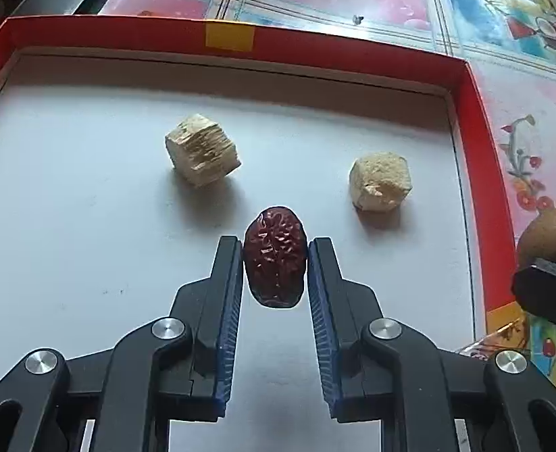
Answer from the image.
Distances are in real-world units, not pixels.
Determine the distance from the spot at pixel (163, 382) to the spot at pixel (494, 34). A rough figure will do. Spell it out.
thirty centimetres
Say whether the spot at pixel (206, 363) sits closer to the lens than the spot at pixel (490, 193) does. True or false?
true
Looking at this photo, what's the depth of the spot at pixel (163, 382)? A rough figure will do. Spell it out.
eight centimetres
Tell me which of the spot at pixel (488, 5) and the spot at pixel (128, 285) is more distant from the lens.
the spot at pixel (488, 5)
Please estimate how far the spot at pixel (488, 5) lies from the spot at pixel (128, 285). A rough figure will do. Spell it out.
thirty-two centimetres
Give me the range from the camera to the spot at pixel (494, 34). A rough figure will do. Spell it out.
twenty-five centimetres
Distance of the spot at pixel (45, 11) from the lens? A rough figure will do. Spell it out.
twenty-three centimetres
